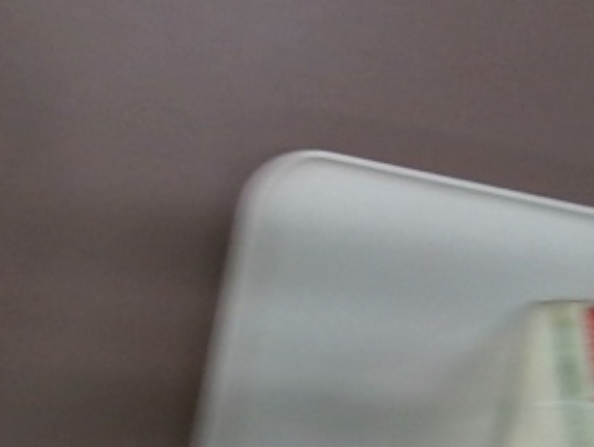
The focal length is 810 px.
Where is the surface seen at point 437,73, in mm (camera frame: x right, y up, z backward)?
(68, 72, -399)

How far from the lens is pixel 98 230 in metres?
0.405

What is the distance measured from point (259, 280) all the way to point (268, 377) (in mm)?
53

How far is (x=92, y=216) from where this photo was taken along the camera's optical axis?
0.404m

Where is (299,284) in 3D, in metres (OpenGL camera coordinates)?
(0.001, -0.032, -0.413)

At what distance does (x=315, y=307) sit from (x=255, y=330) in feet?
0.110

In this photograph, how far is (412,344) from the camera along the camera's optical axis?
16.54 inches

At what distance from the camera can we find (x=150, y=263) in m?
0.409

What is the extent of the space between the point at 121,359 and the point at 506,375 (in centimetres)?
20.5

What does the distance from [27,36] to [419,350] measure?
25.0 centimetres

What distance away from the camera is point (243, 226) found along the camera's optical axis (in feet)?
1.334

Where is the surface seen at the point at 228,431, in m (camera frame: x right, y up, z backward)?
(-0.037, -0.112, -0.424)

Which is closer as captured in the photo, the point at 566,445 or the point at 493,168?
the point at 566,445

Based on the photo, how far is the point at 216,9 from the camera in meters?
0.390

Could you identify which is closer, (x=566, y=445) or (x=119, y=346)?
(x=566, y=445)

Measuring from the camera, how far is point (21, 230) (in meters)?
0.403

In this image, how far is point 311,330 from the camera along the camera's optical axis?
0.417 metres

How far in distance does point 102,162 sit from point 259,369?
0.133 meters

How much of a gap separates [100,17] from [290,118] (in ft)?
0.335

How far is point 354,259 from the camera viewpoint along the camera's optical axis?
0.411m

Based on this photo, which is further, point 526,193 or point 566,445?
point 526,193
